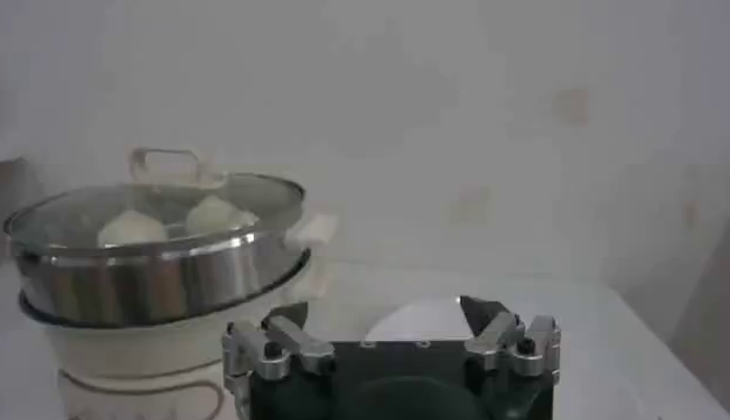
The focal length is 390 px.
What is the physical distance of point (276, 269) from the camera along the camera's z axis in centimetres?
39.6

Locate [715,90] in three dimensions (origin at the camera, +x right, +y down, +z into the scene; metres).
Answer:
(0.578, -0.197, 0.626)

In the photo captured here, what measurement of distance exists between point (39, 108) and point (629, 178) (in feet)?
3.961

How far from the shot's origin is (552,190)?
0.719 meters

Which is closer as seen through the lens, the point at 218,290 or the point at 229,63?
the point at 218,290

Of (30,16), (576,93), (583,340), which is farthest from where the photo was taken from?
(30,16)

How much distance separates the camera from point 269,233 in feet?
1.253

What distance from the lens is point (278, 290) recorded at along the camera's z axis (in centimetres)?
39.9

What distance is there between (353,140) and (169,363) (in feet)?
1.687

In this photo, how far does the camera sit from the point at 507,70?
26.45 inches

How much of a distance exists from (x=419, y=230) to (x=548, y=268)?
0.880ft

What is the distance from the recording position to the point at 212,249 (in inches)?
13.43

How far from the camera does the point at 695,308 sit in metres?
0.736

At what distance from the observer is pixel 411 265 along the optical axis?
2.630 ft

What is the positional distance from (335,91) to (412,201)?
0.258 meters

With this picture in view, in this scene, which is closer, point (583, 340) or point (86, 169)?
point (583, 340)

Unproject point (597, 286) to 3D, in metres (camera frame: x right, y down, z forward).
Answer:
(0.453, 0.149, 0.736)
